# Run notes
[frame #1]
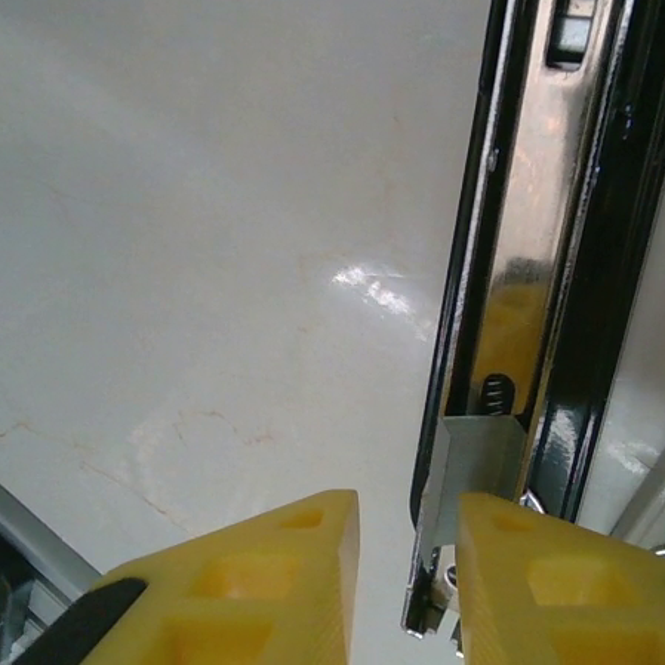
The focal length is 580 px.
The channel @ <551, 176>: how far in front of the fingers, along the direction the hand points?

Approximately 25 mm

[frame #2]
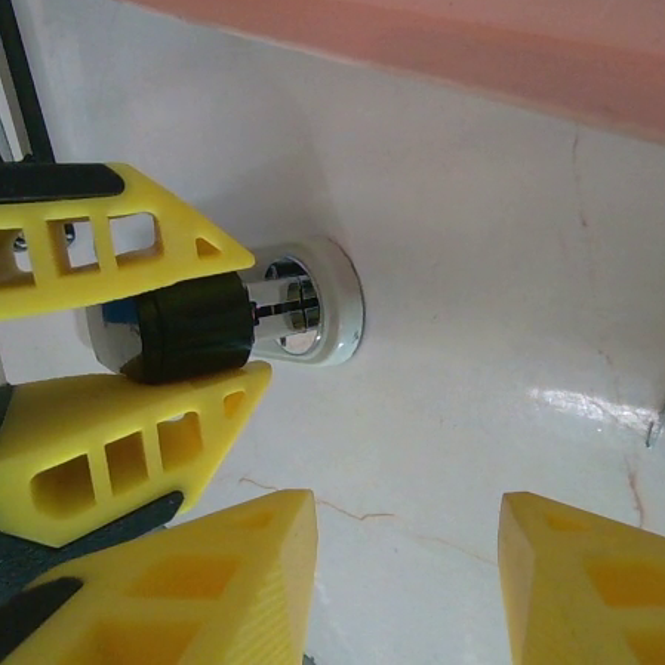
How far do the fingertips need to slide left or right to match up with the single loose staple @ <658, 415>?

Right 44 mm

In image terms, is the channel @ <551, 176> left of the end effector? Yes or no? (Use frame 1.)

No

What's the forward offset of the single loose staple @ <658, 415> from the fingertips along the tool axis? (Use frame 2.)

Approximately 15 mm

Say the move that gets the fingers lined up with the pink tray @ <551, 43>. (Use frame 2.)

Right 24 mm, then up 68 mm

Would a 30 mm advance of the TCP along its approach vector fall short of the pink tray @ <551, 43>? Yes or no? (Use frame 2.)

Yes

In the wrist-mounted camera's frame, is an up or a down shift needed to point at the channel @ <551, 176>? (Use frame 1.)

Up

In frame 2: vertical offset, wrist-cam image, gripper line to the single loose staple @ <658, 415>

Up 9 mm

